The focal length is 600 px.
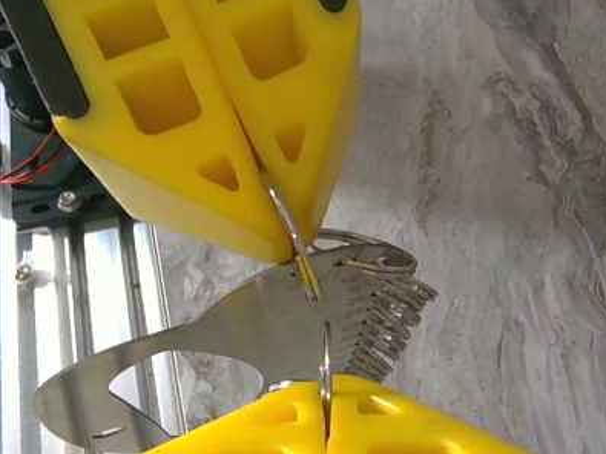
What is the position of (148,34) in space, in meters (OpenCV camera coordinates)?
(-0.025, -0.031, 0.094)

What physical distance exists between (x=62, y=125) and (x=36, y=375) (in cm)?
28.3

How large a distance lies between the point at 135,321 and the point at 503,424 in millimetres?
212

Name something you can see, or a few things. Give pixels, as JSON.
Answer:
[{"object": "flat silver key", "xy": [187, 353]}, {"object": "keyring", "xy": [326, 350]}]

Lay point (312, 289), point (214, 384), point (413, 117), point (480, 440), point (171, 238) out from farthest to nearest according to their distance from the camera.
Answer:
point (413, 117)
point (171, 238)
point (214, 384)
point (312, 289)
point (480, 440)

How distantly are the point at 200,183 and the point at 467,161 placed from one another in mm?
351

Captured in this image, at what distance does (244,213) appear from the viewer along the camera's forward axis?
0.297 ft

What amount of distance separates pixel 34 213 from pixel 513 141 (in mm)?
325

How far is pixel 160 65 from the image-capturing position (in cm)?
8.9

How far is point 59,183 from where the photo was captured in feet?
1.25

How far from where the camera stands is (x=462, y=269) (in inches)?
14.71

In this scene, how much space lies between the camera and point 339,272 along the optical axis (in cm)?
10.8

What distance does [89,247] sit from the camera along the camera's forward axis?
1.212 ft

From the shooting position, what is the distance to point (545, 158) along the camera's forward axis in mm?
418

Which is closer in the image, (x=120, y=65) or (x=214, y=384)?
(x=120, y=65)

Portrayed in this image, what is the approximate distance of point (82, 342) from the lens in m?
0.34

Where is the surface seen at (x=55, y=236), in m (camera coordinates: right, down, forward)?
(-0.151, 0.006, 0.371)

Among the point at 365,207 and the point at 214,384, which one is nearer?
the point at 214,384
